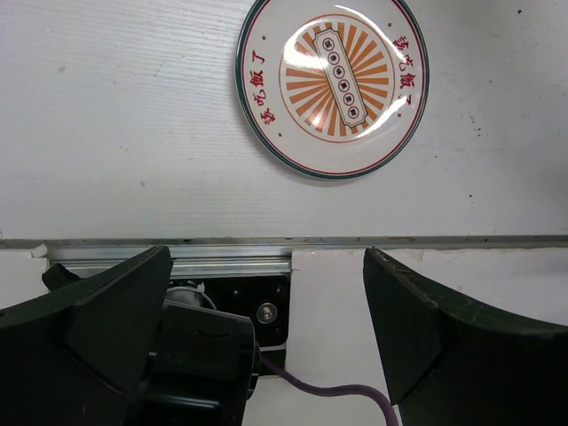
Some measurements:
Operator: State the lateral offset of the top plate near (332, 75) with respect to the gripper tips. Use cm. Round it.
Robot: Roughly 5 cm right for the top plate near (332, 75).
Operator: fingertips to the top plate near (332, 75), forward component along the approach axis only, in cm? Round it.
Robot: About 21 cm along the axis.
